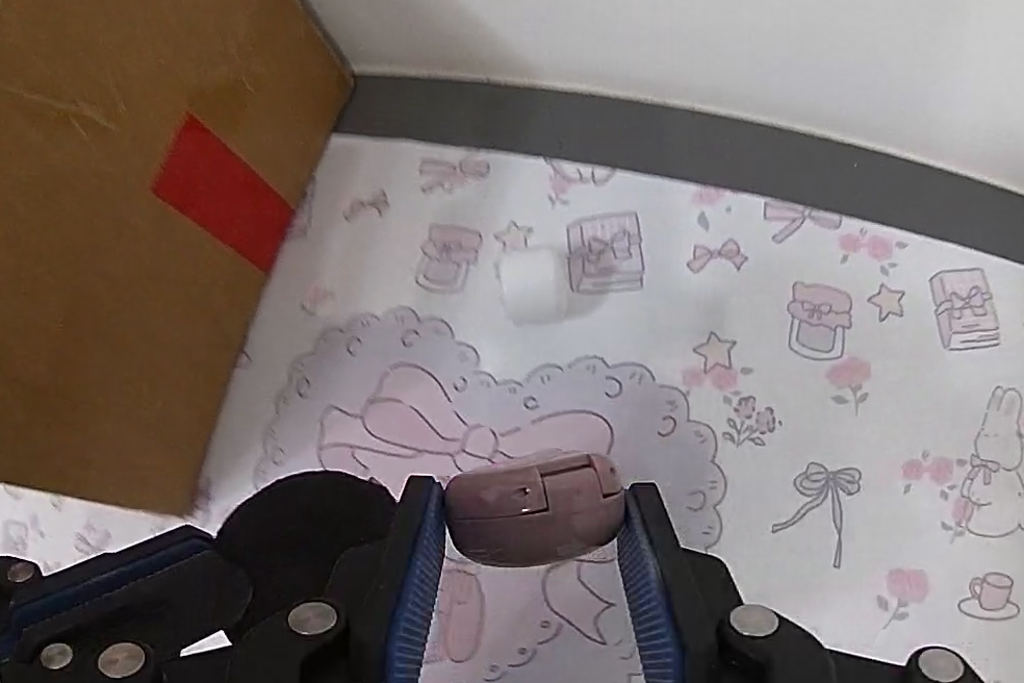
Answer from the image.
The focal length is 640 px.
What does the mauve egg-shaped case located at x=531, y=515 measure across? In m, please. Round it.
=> 0.02 m
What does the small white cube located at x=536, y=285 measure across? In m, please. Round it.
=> 0.03 m
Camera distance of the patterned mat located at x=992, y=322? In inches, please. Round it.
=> 10 in
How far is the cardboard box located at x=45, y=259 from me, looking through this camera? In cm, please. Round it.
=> 21 cm
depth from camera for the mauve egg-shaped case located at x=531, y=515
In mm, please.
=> 109 mm
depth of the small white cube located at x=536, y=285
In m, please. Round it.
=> 0.28 m
